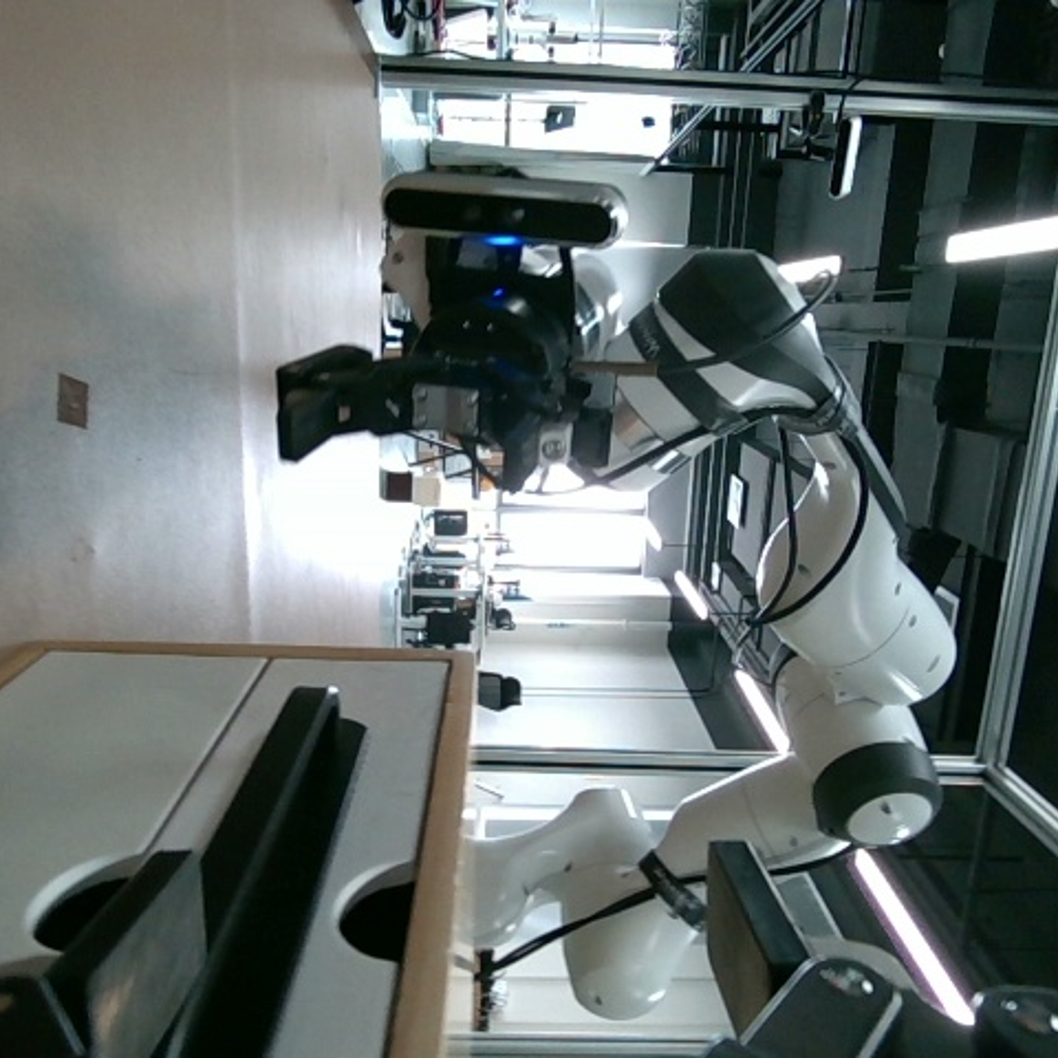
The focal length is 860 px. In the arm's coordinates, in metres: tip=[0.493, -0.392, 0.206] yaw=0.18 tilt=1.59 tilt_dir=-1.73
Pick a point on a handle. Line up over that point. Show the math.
Handle: pixel (276, 849)
Where the gripper would land: left of the picture
Gap right in the picture ≈ -0.046 m (measured in the arm's xy plane; from this camera angle, the point appears right of the landing spot)
Gap up in the picture ≈ -0.048 m
Picture right, in the arm's axes = (cos(yaw), sin(yaw)) = (cos(0.18), sin(0.18)) = (0.984, 0.179)
Picture up, in the arm's axes = (-sin(yaw), cos(yaw)) = (-0.179, 0.984)
Move = gap right · picture right + gap up · picture up = -0.046 · (0.984, 0.179) + (-0.048) · (-0.179, 0.984) = (-0.037, -0.055) m
New position = tip + move = (0.493, -0.392) + (-0.037, -0.055) = (0.456, -0.447) m
Length of the move = √((-0.037)² + (-0.055)²) = 0.066 m
Lined up already (within 0.02 m)? 0.066 ≥ 0.02, so no
